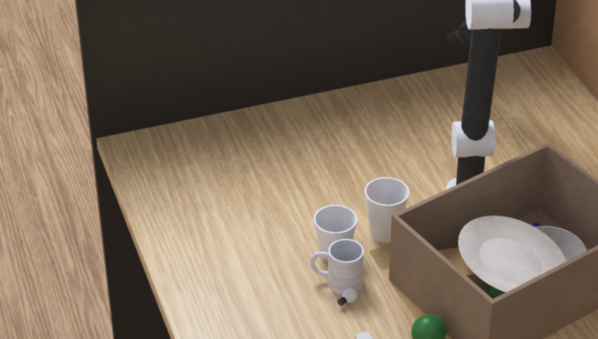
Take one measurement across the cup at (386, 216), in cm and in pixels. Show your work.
True size ≈ 13.3 cm
Opposite edges: (386, 177), (386, 242)
Apparent size = 242 − 177 = 65 px
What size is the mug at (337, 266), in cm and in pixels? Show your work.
True size ≈ 10.5 cm
Opposite edges: (337, 240), (337, 293)
Apparent size = 293 − 240 = 53 px
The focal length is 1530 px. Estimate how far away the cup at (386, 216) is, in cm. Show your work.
Distance = focal length × true size ÷ apparent size = 1530 × 13.3 ÷ 65 = 313.1 cm
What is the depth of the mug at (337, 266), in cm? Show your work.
Distance = focal length × true size ÷ apparent size = 1530 × 10.5 ÷ 53 = 303.1 cm
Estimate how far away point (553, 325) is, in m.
2.93
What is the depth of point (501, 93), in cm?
355.7
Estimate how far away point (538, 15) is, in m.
3.64
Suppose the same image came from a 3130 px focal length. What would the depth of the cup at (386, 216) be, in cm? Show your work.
Distance = focal length × true size ÷ apparent size = 3130 × 13.3 ÷ 65 = 640.4 cm
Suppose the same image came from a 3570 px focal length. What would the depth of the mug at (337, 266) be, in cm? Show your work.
Distance = focal length × true size ÷ apparent size = 3570 × 10.5 ÷ 53 = 707.3 cm
